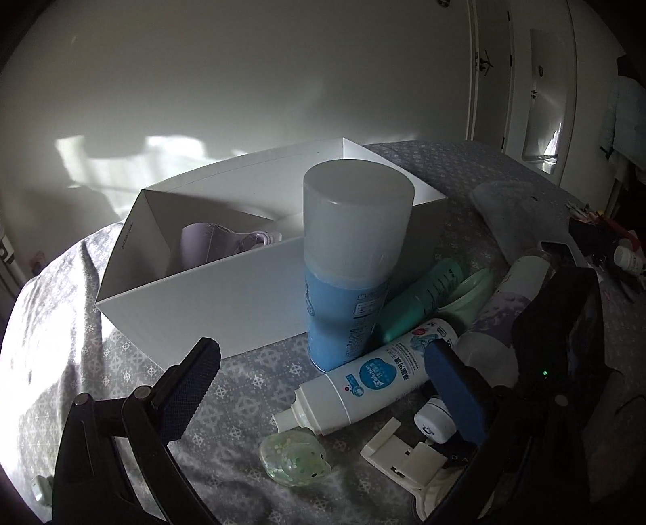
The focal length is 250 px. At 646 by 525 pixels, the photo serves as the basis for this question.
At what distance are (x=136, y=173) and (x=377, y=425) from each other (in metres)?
1.105

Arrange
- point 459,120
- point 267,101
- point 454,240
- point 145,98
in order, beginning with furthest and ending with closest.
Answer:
point 459,120 > point 267,101 > point 145,98 > point 454,240

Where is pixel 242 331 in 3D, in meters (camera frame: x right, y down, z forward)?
(-0.068, 0.056, 0.192)

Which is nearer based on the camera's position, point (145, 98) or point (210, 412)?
point (210, 412)

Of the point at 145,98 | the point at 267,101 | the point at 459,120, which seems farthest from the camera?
the point at 459,120

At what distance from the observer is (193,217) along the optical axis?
0.991 feet

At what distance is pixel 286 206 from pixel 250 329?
0.220 m

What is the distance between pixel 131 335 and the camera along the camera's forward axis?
0.476 ft

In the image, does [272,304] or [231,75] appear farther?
[231,75]

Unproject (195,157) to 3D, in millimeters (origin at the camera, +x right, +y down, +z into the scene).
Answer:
(-525, -430, 830)

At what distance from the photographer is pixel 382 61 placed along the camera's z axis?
87.3cm

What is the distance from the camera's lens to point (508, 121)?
56.04 inches

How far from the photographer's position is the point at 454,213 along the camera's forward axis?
0.356m

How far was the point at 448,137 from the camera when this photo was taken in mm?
1323

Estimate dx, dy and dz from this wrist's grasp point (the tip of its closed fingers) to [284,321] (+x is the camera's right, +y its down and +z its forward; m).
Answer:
(-0.035, 0.014, 0.073)

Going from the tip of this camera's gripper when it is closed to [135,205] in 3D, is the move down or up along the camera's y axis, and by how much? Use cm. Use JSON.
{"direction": "up", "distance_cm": 10.3}

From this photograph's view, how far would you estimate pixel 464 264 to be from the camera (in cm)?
27.6

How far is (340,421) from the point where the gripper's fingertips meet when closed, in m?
0.071

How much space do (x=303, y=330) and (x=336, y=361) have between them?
5.7cm

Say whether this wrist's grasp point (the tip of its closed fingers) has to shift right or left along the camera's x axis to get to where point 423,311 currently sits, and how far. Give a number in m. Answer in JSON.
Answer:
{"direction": "right", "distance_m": 0.084}

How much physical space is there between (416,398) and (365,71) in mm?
1243

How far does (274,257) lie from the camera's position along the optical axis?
155 millimetres

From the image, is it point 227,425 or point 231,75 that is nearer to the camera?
point 227,425

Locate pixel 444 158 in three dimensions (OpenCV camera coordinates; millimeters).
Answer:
(306, -269, 535)

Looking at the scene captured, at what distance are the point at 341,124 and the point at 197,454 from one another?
1213 mm

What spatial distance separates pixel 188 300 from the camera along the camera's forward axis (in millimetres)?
149

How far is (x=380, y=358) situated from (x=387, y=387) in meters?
0.022
